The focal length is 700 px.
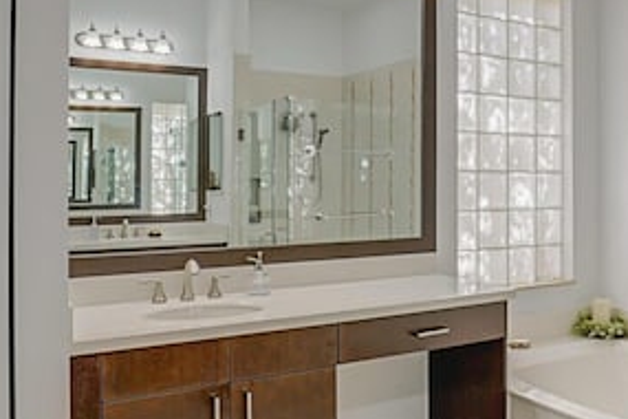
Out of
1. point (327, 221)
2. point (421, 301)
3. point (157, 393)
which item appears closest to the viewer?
point (157, 393)

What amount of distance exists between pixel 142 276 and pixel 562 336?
209 cm

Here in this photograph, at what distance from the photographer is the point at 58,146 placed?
183cm

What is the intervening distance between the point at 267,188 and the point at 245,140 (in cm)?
21

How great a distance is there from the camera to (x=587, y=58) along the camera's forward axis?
348cm

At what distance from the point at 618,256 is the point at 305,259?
1718mm

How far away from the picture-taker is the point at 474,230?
10.9 ft

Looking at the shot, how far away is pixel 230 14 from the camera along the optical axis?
270cm

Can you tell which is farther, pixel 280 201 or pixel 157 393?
pixel 280 201

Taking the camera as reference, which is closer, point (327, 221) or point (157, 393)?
point (157, 393)

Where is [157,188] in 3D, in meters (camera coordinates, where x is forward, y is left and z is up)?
(2.64, 0.55, 0.08)

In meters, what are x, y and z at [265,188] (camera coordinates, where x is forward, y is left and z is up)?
(2.79, 0.18, 0.09)

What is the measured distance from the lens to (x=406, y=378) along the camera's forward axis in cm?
305

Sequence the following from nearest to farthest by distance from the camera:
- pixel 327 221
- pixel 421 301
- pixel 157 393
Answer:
pixel 157 393 → pixel 421 301 → pixel 327 221

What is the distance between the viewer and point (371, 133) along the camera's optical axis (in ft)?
9.79

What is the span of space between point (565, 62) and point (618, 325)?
4.51ft

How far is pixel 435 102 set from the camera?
3.06 meters

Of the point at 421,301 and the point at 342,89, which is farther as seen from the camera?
the point at 342,89

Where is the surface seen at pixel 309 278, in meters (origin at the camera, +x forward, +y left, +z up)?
(2.87, 0.01, -0.28)

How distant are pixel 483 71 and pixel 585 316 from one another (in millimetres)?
1362

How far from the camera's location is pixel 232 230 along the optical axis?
273 centimetres

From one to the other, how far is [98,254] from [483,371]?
1.52m

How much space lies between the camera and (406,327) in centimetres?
244
